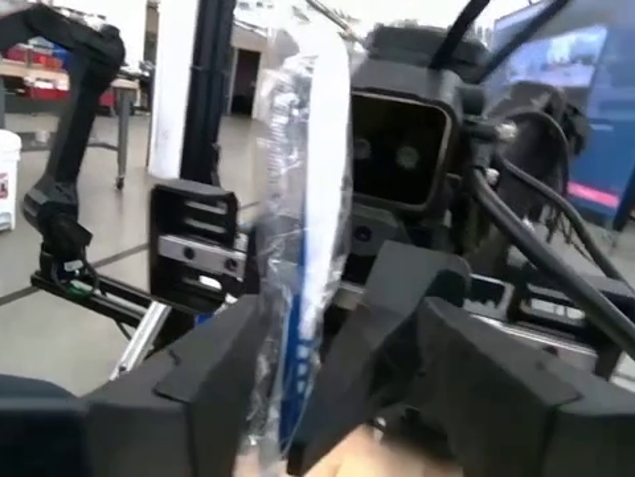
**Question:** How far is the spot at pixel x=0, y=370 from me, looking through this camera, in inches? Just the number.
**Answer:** 62.0

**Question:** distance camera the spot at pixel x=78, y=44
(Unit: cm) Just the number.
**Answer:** 57.9

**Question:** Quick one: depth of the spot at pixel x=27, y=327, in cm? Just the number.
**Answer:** 182.9

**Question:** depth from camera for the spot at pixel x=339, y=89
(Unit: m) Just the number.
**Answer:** 0.106

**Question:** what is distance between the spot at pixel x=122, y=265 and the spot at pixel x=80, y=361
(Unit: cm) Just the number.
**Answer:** 96.2

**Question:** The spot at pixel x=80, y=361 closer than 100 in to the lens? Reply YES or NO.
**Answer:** YES

